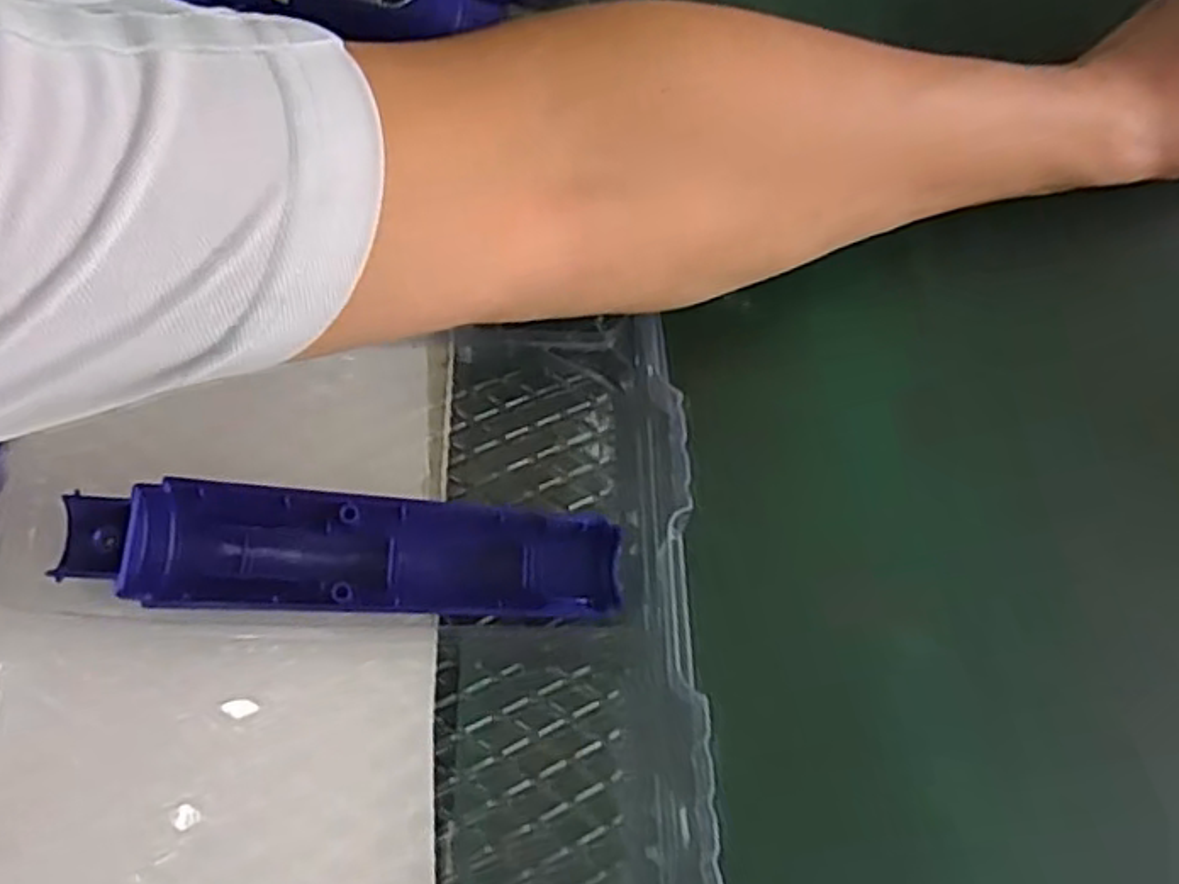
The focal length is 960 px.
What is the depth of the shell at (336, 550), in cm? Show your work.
Opposite edges: (66, 538), (617, 565)
True size ≈ 17.1 cm
Apparent size = √((617 − 66)² + (565 − 538)²) = 552 px
Distance = focal length × true size / apparent size = 960 × 17.1 / 552 = 29.7 cm
